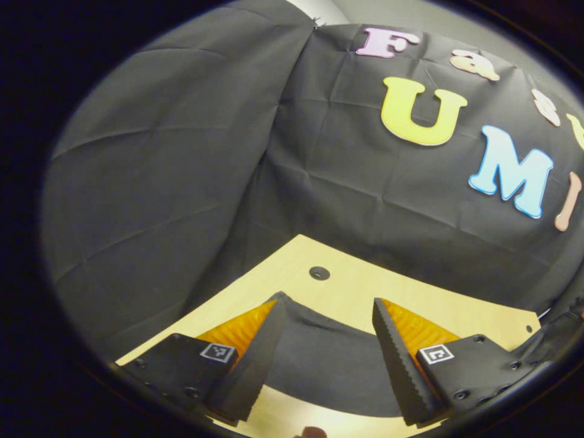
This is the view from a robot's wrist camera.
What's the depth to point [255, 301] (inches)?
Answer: 14.6 inches
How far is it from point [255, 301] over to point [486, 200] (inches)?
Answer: 32.1 inches
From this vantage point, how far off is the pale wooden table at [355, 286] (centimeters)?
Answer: 45.7 centimeters
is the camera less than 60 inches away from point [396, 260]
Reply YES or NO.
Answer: YES
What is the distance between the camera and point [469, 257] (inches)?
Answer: 19.2 inches
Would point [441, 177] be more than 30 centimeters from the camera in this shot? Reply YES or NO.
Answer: YES
